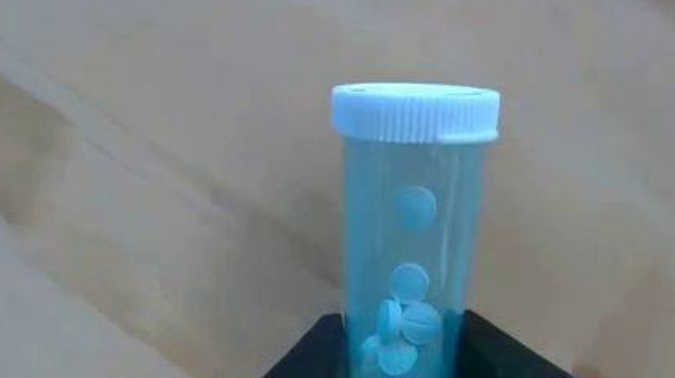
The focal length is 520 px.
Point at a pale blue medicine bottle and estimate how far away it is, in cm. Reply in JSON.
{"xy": [416, 129], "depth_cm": 7.9}
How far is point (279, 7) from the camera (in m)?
0.108
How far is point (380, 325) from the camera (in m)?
0.091
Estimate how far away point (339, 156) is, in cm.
11.2
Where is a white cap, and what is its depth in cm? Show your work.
Location: (384, 113)
Endpoints: (332, 111), (498, 115)
Span in pixels = √((498 − 332)² + (115 − 111)²) = 166 px
Actual span ≈ 2.6 cm
Distance from the camera = focal length × actual span ÷ span in pixels = 520 × 2.6 ÷ 166 = 8.1 cm
